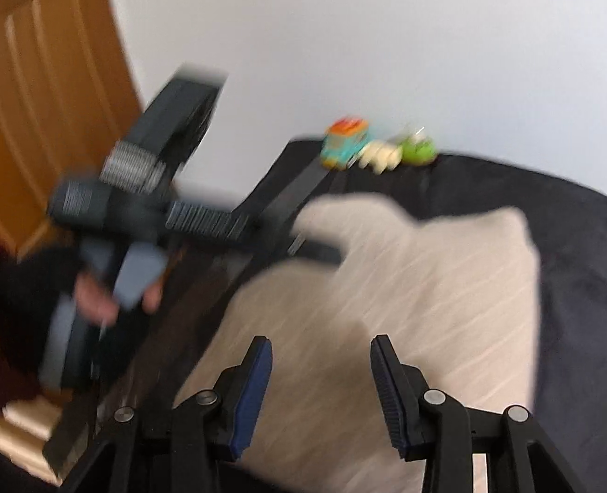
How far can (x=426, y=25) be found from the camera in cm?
31.9

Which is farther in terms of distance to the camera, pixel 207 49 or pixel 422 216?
pixel 207 49

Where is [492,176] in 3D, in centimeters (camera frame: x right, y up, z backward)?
(29.9, 11.5, -38.1)

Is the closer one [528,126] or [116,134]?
[528,126]

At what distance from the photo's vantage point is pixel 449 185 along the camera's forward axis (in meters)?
0.38

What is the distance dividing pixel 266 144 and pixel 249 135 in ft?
0.16

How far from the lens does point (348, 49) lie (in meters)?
0.41

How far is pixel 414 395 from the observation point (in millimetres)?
75

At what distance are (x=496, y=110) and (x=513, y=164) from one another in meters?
0.10

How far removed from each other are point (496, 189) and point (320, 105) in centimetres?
35.3

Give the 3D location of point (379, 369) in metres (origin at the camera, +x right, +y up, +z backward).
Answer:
(0.027, -0.044, -0.094)

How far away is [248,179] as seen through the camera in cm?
74.0

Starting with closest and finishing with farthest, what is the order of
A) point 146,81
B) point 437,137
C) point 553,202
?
point 553,202 < point 437,137 < point 146,81

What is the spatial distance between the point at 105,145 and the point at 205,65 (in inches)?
15.07

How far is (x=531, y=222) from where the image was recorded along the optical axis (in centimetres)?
30.1

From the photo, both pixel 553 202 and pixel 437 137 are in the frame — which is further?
pixel 437 137

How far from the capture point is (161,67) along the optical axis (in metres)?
0.58

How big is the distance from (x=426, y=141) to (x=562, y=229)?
0.26 metres

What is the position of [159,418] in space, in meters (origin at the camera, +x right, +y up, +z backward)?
(-0.044, -0.051, -0.068)

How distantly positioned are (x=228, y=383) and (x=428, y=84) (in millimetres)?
492

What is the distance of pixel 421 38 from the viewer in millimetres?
339

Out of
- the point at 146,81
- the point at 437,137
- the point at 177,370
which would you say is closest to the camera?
the point at 177,370

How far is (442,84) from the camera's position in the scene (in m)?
0.38
